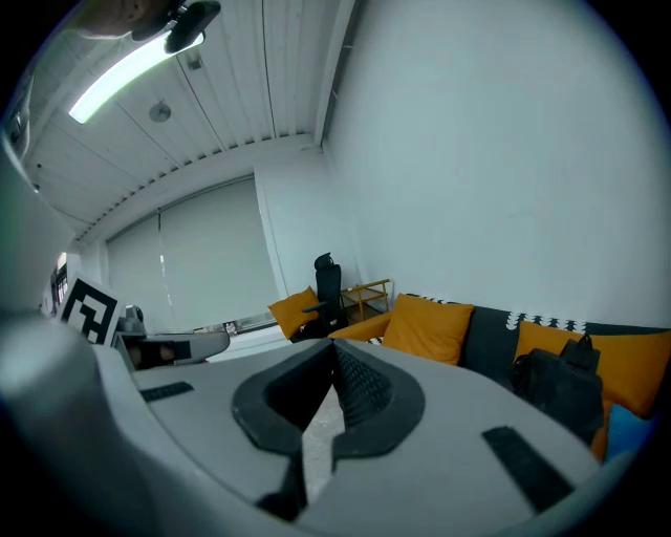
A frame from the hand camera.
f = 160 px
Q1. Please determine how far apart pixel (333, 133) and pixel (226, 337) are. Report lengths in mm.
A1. ~2178 mm

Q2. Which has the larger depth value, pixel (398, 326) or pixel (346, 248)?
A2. Pixel (346, 248)

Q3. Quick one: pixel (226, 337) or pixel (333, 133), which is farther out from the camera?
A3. Pixel (333, 133)

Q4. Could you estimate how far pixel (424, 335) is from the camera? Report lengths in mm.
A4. ~693 mm

